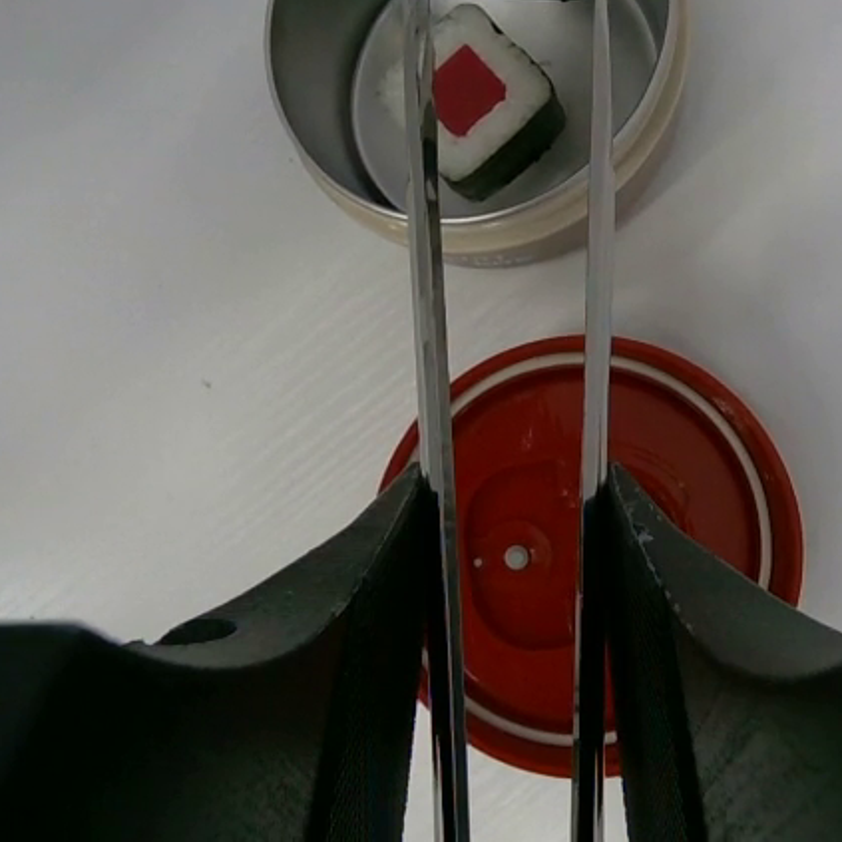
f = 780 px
Operator: Would a person facing the camera need to reach to their left to get the red lid at (695, 486)?
Robot: yes
Operator: If the red lid at (695, 486) were removed, would the number of items to the right of the gripper, from the camera's view, go down?
Robot: yes
